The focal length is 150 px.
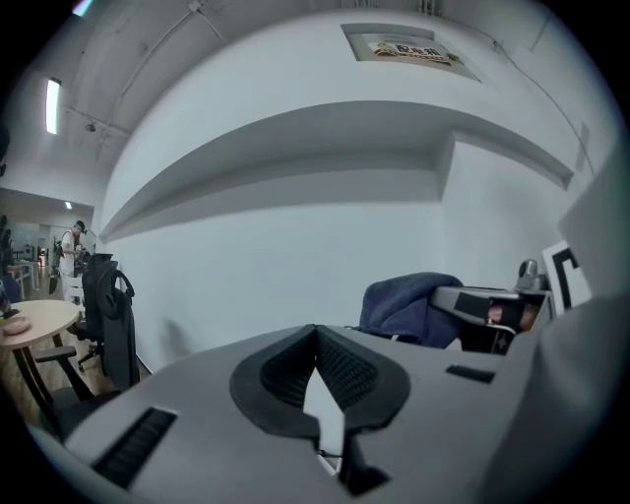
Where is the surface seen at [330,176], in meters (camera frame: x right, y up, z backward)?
(0.041, 0.203, -0.374)

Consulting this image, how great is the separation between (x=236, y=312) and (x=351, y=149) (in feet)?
1.968

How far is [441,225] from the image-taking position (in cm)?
30.5

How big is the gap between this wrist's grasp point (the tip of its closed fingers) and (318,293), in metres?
0.270

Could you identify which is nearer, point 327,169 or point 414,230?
point 414,230

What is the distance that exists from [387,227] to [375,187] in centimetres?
10.9

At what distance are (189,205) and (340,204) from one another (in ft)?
2.032

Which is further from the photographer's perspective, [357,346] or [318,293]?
[318,293]

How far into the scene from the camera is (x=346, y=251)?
1.182ft

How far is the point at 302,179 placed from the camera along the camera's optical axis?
15.41 inches

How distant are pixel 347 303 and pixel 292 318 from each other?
0.515 ft

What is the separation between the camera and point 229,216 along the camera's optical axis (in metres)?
0.448

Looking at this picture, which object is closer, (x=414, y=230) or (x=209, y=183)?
(x=414, y=230)

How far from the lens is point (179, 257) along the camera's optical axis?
517mm

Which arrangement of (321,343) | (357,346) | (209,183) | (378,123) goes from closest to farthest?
1. (357,346)
2. (321,343)
3. (378,123)
4. (209,183)

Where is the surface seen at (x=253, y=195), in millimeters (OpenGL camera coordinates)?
(-192, 176, -428)

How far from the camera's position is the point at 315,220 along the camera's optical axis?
0.381 m

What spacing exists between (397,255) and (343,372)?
1.059 feet

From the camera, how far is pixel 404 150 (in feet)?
1.043

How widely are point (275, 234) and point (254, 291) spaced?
18.2 cm

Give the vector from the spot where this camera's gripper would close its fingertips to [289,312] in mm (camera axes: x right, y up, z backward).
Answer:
(-77, -115, -280)

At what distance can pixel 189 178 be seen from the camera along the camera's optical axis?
0.430 meters

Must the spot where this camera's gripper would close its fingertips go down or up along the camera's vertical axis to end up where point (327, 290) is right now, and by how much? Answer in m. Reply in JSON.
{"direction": "down", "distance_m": 0.046}

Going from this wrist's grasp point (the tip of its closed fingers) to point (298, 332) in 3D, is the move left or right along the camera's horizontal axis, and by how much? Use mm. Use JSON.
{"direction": "left", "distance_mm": 19}

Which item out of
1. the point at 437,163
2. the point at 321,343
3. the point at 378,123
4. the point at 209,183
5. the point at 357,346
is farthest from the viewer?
the point at 209,183

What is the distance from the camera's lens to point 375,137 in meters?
0.291

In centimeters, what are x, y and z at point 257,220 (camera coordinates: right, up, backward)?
(-17.1, 9.2, -42.1)
